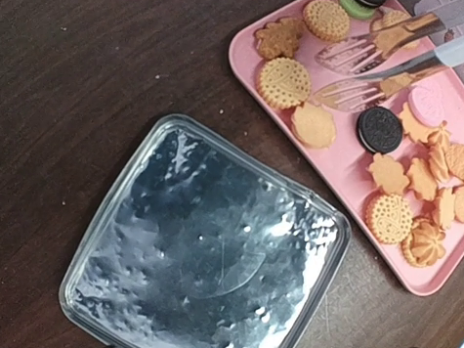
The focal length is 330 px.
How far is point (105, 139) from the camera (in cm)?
24.3
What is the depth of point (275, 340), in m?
0.256
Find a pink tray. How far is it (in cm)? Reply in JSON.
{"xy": [342, 163], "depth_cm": 28.2}
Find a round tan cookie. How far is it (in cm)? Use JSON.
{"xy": [326, 20], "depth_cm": 28.2}
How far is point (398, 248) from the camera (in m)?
0.288
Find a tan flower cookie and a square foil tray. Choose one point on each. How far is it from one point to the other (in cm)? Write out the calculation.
Tan flower cookie: pixel (385, 170), depth ≈ 27.6 cm
Square foil tray: pixel (207, 259), depth ≈ 25.2 cm
Offset in the image plane ≈ 16.8 cm
Depth offset = 27.6 - 25.2 = 2.4 cm
Straight-line distance = sqrt(offset in the image plane^2 + depth offset^2) = sqrt(16.8^2 + 2.4^2) = 17.0 cm
